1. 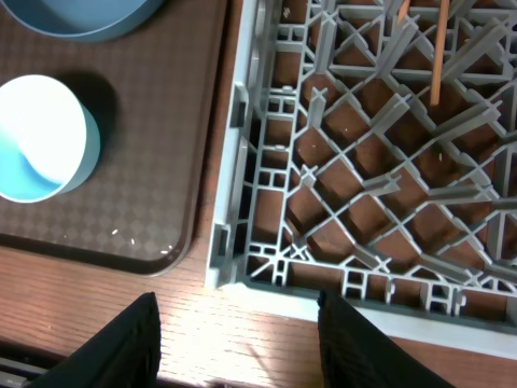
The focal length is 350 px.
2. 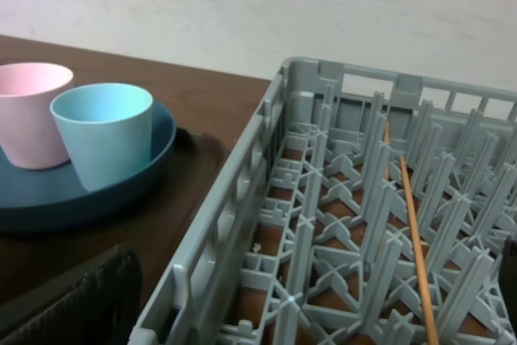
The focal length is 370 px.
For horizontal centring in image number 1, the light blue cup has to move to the right.
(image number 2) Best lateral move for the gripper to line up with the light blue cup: left.
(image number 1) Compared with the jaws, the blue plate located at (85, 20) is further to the left in the image.
